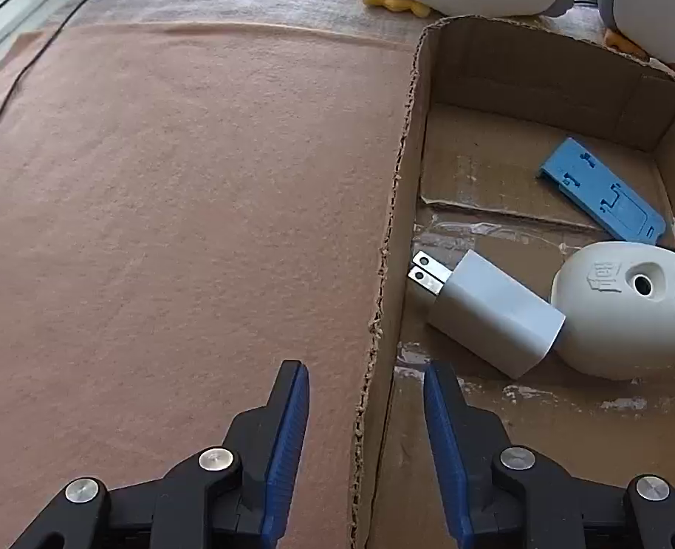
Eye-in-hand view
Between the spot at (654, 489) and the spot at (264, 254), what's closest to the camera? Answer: Between the spot at (654, 489) and the spot at (264, 254), the one more in the foreground is the spot at (654, 489).
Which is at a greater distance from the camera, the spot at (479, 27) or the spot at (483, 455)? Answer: In terms of distance to the camera, between the spot at (479, 27) and the spot at (483, 455) the larger belongs to the spot at (479, 27).
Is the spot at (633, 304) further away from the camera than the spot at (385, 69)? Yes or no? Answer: No
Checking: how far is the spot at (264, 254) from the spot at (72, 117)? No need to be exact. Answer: The distance from the spot at (264, 254) to the spot at (72, 117) is 19 cm.
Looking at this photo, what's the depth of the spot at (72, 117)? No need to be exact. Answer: The spot at (72, 117) sits 26 cm from the camera.
